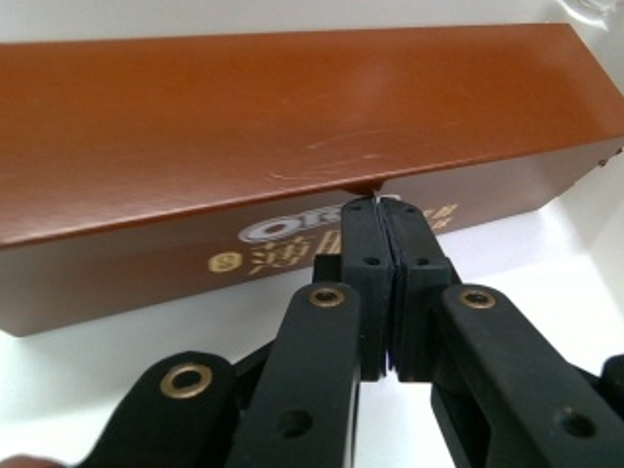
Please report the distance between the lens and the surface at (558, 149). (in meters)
Roughly 0.103 m
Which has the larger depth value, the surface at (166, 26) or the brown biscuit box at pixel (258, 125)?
The surface at (166, 26)
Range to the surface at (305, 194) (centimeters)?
Roughly 8.5 cm
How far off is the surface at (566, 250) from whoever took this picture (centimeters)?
Roughly 16.4 cm
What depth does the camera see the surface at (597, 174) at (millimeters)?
Roughly 154 mm
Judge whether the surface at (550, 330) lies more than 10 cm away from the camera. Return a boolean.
True
